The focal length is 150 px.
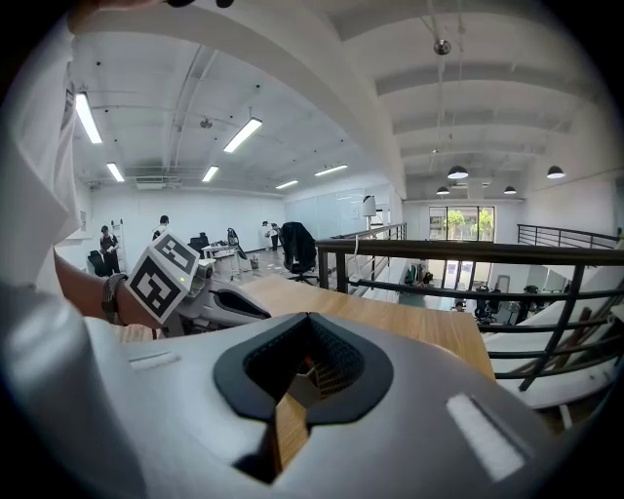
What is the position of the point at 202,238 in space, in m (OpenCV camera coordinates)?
(-3.873, -0.291, 4.468)

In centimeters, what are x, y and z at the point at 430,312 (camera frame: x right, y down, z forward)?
(46.8, 26.2, 46.4)

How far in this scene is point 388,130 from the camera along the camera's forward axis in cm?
270.2

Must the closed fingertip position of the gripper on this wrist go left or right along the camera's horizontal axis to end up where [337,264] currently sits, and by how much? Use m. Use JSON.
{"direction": "right", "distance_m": 0.157}

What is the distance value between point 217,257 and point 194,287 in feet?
18.35

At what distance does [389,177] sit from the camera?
121.07 inches

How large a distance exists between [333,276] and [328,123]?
3756 millimetres

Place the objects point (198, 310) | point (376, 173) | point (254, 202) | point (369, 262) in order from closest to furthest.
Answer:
1. point (198, 310)
2. point (369, 262)
3. point (376, 173)
4. point (254, 202)

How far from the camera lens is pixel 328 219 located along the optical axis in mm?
5249

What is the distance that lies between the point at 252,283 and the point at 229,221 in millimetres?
5377

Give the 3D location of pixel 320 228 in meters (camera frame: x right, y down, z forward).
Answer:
(0.286, -0.669, 5.410)

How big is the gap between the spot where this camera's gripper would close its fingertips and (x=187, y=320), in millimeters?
160

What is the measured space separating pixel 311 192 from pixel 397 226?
132.25 inches

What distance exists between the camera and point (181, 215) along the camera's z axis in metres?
4.08

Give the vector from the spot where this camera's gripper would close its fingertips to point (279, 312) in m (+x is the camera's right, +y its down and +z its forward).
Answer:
(-0.133, 0.225, 0.475)

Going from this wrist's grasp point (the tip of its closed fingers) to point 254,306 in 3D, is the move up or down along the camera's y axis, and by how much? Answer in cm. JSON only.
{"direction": "down", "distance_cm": 4.1}

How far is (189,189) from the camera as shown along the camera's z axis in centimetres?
414.2

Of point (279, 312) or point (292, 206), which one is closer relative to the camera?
point (279, 312)

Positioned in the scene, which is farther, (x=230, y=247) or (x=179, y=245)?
(x=230, y=247)

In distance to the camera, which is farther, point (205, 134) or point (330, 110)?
point (205, 134)

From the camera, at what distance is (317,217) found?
17.807 ft

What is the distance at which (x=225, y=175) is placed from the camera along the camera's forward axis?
15.605 ft

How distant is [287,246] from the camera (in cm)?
223.6

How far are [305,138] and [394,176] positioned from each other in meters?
2.64

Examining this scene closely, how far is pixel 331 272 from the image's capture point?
1.04 metres

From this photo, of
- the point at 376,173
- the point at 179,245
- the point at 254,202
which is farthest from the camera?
the point at 254,202

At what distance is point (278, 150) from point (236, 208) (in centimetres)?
281.7
